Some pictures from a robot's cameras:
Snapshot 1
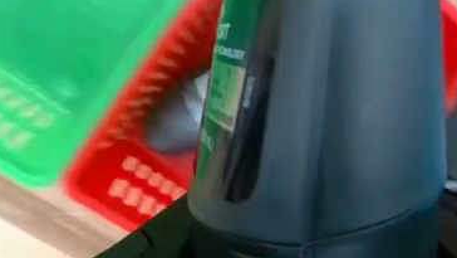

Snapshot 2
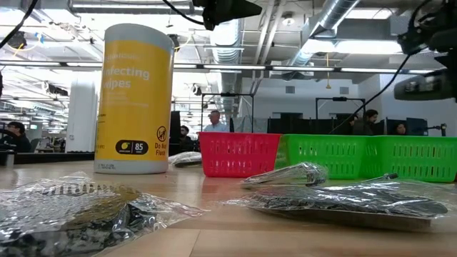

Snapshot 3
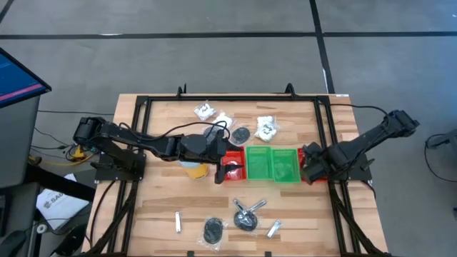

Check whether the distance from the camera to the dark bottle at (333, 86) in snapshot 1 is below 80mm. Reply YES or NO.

YES

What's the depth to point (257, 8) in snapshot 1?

60mm

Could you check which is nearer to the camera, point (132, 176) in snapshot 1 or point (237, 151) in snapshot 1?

point (237, 151) in snapshot 1

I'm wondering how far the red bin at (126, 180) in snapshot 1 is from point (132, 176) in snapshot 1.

4mm

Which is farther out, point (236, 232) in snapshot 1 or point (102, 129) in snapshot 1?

point (102, 129) in snapshot 1

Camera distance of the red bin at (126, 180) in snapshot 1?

175mm

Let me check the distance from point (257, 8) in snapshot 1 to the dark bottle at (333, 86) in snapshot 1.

16mm

